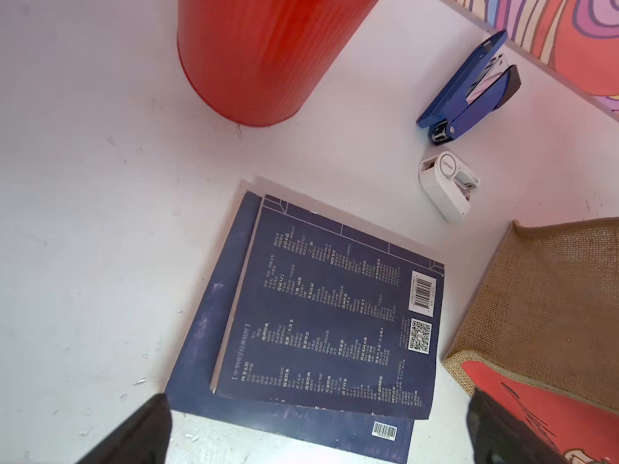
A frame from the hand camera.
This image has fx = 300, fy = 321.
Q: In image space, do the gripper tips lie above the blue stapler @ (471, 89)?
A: no
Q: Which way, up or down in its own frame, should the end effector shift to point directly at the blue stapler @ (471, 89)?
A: up
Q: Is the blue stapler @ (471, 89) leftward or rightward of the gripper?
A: right
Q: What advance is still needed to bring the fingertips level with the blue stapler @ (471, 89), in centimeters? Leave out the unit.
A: 29.0
